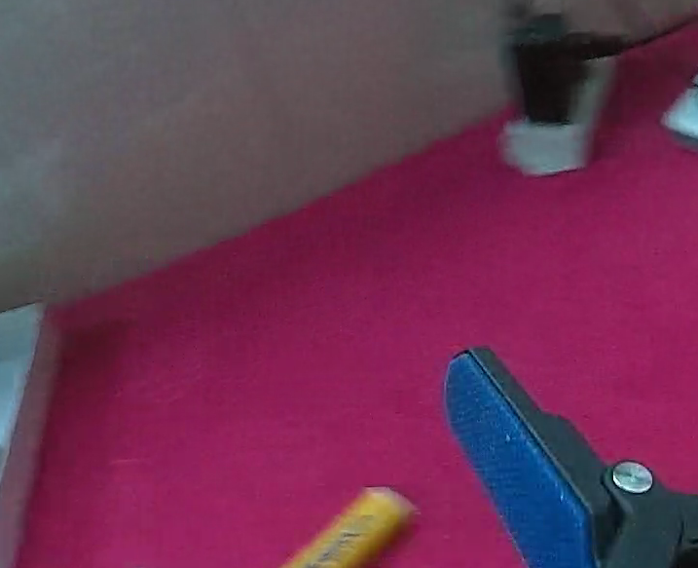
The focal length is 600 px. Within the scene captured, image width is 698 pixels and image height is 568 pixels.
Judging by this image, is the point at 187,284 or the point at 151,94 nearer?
the point at 151,94

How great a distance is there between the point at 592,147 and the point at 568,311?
0.146 metres

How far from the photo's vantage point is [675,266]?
1.003 ft

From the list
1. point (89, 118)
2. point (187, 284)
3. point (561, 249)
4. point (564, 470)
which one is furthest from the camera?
point (187, 284)

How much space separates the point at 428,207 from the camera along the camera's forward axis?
16.36 inches

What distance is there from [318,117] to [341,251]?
0.104 metres

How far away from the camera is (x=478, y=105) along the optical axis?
0.469 m

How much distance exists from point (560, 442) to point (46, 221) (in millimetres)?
424

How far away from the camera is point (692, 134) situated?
0.348 m

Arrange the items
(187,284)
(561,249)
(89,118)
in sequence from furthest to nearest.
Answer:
(187,284)
(89,118)
(561,249)

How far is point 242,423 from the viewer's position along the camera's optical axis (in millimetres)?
327

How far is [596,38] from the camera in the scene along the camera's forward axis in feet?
1.279

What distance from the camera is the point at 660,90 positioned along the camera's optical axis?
412 millimetres

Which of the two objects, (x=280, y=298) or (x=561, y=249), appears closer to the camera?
(x=561, y=249)

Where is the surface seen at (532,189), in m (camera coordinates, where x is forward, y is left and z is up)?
(0.394, -0.127, 0.059)

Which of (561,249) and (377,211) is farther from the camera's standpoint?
(377,211)

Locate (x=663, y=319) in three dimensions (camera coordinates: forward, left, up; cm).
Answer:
(28.8, -16.8, -2.5)

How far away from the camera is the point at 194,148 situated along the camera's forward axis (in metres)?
0.417

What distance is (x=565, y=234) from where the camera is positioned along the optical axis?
0.355m

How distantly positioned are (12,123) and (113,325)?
167 millimetres

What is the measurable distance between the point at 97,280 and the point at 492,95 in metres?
0.356

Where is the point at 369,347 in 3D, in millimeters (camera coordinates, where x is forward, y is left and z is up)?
(342, -12, -36)

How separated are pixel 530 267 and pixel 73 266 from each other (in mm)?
339
